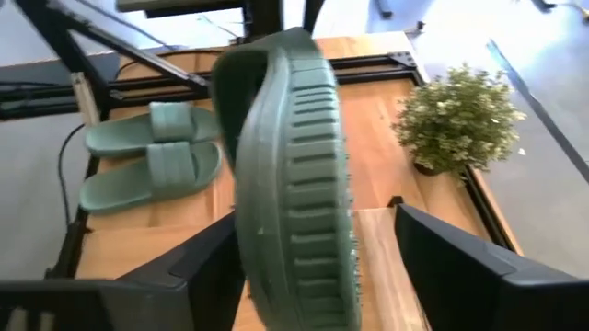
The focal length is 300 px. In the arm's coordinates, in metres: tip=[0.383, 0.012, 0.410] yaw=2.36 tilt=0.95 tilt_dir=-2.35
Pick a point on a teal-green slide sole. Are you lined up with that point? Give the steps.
Teal-green slide sole: pixel (285, 146)
Where the gripper would land if lowered straight down: (329, 216)
Gap right in the image ≈ -0.014 m
Gap up in the image ≈ -0.001 m
Image right, in the arm's axes = (cos(yaw), sin(yaw)) = (cos(2.36), sin(2.36)) = (-0.710, 0.704)
Image up, in the arm's axes = (-sin(yaw), cos(yaw)) = (-0.704, -0.710)
Move = gap right * image right + gap up * image up = -0.014 * (-0.710, 0.704) + (-0.001) * (-0.704, -0.710) = (0.011, -0.009) m
Target = tip + move = (0.383, 0.012) + (0.011, -0.009) = (0.394, 0.003) m
Distance to move = sqrt(0.011^2 + (-0.009)^2) = 0.014 m
Lined up (within 0.02 m)? 0.014 < 0.02, so yes
